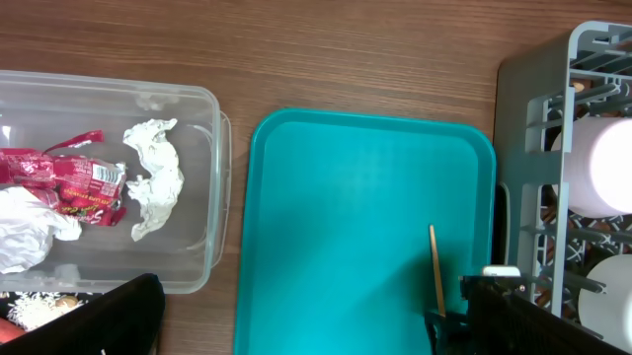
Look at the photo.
Q1. Quick sanity check: is the red shiny snack wrapper at 60,177 closer than 70 centimeters to the end effector tips?
A1. Yep

